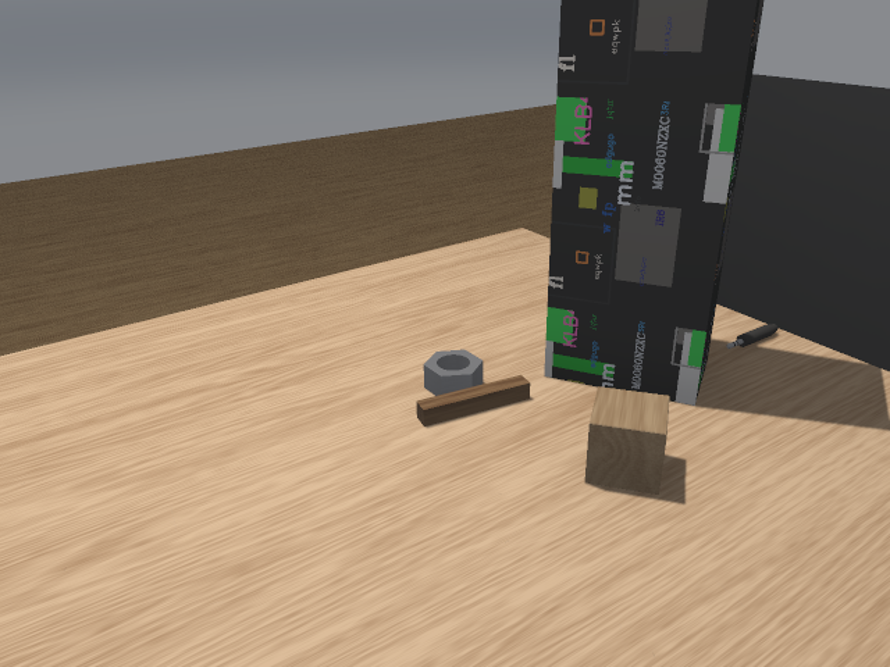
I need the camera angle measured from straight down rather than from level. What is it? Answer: 64°.
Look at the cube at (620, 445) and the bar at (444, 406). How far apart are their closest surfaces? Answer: 0.056 metres.
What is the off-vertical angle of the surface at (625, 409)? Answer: 90°.
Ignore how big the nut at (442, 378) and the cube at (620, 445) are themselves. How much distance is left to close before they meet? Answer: 0.081 metres.
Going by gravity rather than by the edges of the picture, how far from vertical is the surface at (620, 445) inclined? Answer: 0°.
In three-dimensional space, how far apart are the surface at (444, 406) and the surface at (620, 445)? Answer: 0.108 metres.
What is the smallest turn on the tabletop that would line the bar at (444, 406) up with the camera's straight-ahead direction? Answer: 67°.
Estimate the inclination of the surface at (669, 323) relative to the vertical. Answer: 0°.
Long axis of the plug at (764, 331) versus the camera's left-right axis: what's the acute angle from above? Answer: 33°.
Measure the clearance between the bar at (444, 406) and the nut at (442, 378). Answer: 0.005 metres.
